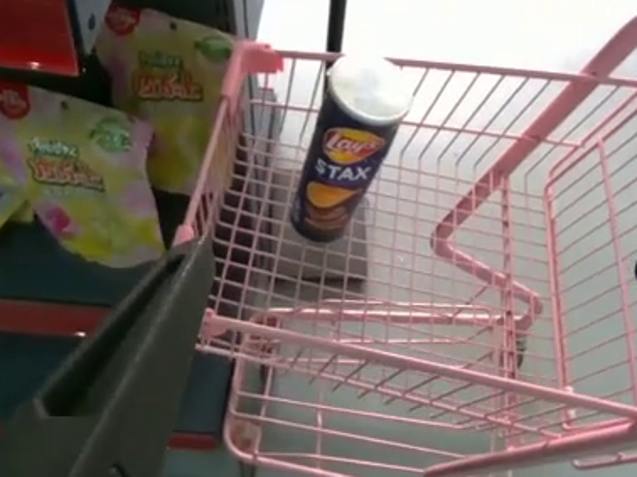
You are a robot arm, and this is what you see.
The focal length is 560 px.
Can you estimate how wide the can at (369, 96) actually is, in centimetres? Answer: 6.5
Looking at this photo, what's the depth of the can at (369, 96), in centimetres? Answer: 43.6
